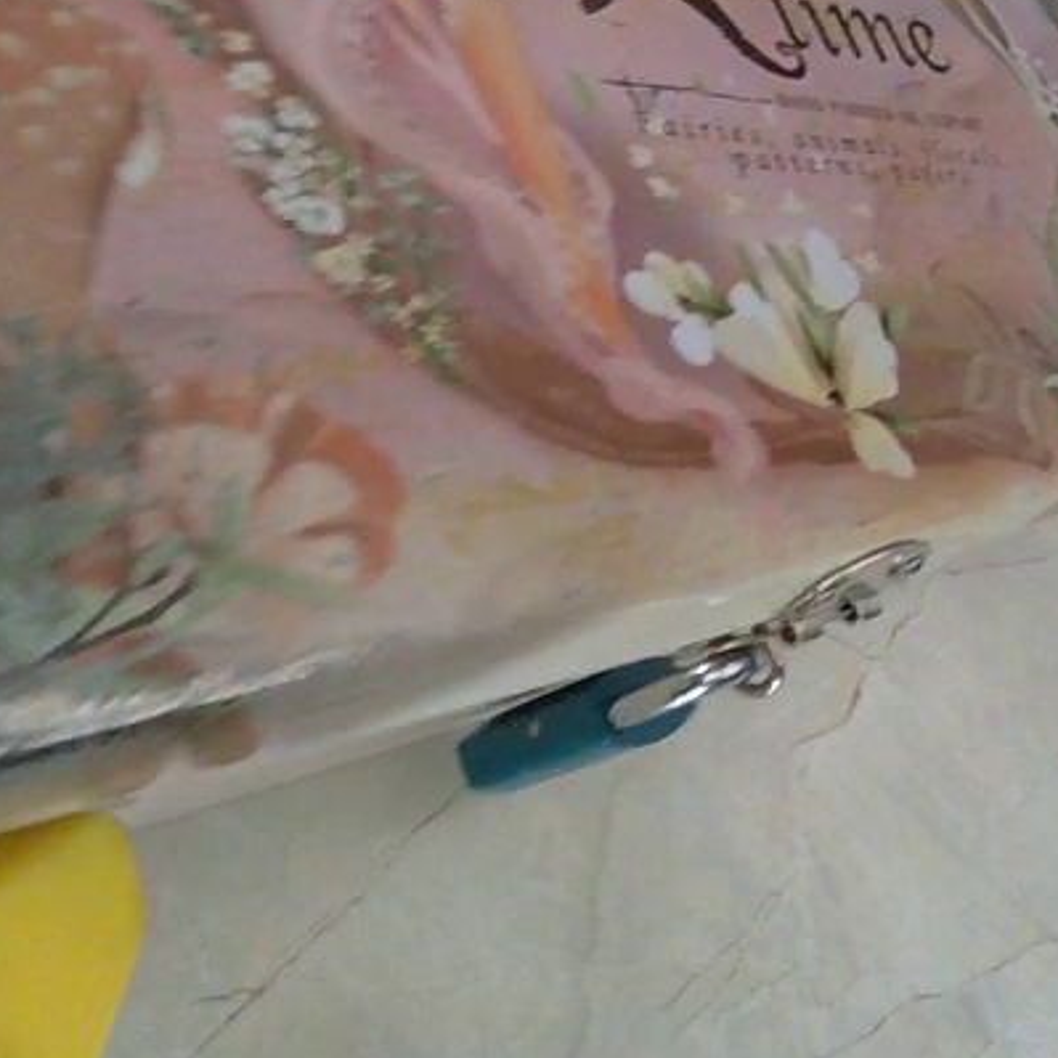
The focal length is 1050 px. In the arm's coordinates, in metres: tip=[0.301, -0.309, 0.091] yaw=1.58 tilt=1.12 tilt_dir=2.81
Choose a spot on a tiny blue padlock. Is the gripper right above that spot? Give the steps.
Tiny blue padlock: at (584, 727)
Going straight down, the gripper lands at: (367, 960)
Error right in the picture ≈ 0.010 m
Error up in the picture ≈ 0.023 m
Picture right, in the arm's axes = (cos(yaw), sin(yaw)) = (cos(1.58), sin(1.58)) = (-0.009, 1.000)
Picture up, in the arm's axes = (-sin(yaw), cos(yaw)) = (-1.000, -0.009)
Move = error right × picture right + error up × picture up = 0.010 × (-0.009, 1.000) + 0.023 × (-1.000, -0.009) = (-0.023, 0.010) m
New position = tip + move = (0.301, -0.309) + (-0.023, 0.010) = (0.278, -0.299) m
Distance to move = √((-0.023)² + 0.010²) = 0.025 m
Lined up (within 0.02 m)? 0.025 ≥ 0.02, so no
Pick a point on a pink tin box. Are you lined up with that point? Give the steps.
Pink tin box: at (348, 234)
Going straight down, the gripper lands at: (367, 960)
Error right in the picture ≈ -0.041 m
Error up in the picture ≈ 0.042 m
Picture right, in the arm's axes = (cos(yaw), sin(yaw)) = (cos(1.58), sin(1.58)) = (-0.009, 1.000)
Picture up, in the arm's axes = (-sin(yaw), cos(yaw)) = (-1.000, -0.009)
Move = error right × picture right + error up × picture up = -0.041 × (-0.009, 1.000) + 0.042 × (-1.000, -0.009) = (-0.042, -0.041) m
New position = tip + move = (0.301, -0.309) + (-0.042, -0.041) = (0.259, -0.350) m
Distance to move = √((-0.042)² + (-0.041)²) = 0.059 m
Lined up (within 0.02 m)? 0.059 ≥ 0.02, so no
